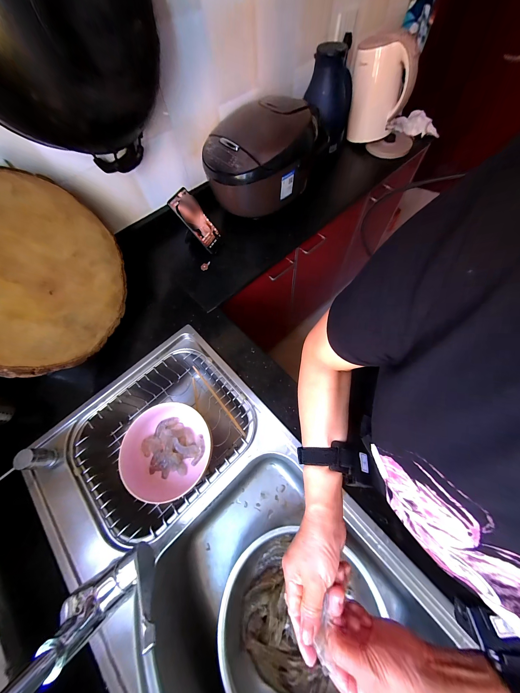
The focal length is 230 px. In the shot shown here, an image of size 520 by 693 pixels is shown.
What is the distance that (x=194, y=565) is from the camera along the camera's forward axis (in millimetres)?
541

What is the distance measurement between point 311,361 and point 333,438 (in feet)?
0.34

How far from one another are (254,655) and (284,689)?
74mm

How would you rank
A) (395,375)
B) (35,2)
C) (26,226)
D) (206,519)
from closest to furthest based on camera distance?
(395,375) → (35,2) → (26,226) → (206,519)

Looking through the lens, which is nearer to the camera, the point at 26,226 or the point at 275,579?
the point at 26,226

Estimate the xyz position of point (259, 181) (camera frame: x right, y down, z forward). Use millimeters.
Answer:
(-2, -426, 587)

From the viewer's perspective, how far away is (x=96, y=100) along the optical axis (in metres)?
0.37

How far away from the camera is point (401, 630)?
25.9 centimetres

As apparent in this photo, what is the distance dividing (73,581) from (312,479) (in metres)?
0.45

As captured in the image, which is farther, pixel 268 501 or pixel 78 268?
pixel 268 501

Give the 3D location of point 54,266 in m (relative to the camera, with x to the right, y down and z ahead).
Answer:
(-0.411, -0.160, 0.456)

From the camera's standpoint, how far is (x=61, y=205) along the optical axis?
0.48m

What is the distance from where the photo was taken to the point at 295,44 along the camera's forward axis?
835 millimetres

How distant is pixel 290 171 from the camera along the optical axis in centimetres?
60.9

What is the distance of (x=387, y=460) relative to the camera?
20.5 cm

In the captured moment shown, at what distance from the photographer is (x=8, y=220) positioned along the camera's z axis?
40.4 centimetres

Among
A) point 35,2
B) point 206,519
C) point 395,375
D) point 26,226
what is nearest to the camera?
point 395,375

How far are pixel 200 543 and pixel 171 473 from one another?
8.68 inches

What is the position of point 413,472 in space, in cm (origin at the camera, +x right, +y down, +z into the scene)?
(12.3, 10.1, 18.2)

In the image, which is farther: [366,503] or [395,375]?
[366,503]

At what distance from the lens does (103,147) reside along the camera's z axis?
472 millimetres

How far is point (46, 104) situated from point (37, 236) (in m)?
0.21

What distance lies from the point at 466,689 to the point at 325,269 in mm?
1376
